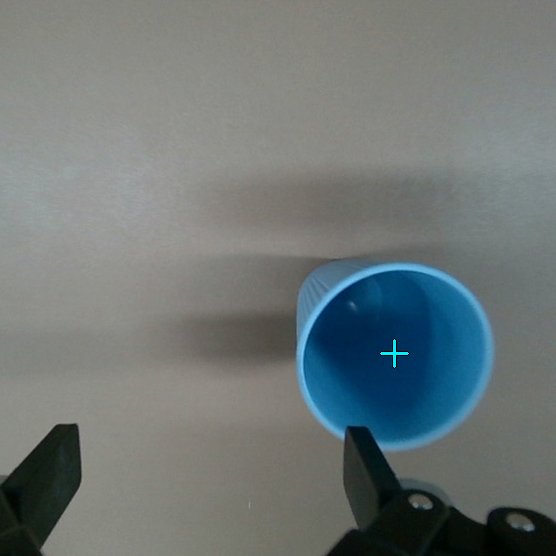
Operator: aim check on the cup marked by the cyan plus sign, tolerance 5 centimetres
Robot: Nope.
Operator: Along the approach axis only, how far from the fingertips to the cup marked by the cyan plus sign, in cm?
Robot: 10 centimetres.
